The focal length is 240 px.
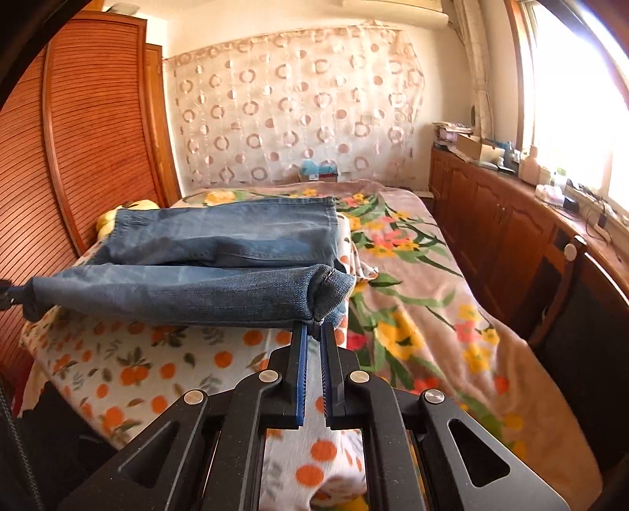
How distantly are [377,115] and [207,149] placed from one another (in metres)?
1.51

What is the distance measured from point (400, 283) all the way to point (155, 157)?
1480 millimetres

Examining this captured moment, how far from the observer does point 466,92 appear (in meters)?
1.34

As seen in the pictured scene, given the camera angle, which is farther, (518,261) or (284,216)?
(518,261)

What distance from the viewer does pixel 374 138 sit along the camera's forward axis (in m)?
1.73

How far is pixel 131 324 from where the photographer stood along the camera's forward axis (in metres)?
0.23

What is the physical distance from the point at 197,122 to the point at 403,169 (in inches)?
73.67

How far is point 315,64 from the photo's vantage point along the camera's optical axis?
1421mm

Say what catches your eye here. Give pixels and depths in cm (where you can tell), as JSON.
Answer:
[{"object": "floral bedspread", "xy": [413, 283], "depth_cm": 62.6}, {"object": "slatted wooden wardrobe", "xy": [79, 137]}]

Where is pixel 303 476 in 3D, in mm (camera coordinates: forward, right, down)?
(113, -6, 133)

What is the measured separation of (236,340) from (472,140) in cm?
169.2

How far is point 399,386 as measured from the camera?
0.39 meters

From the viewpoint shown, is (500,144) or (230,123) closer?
(500,144)

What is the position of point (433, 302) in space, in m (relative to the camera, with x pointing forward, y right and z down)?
(0.554, 0.299, 0.085)

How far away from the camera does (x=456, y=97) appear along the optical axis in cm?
140.1

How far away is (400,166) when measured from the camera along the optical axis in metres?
1.82

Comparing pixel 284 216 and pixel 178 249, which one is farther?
pixel 284 216

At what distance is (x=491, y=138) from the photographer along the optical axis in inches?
48.30
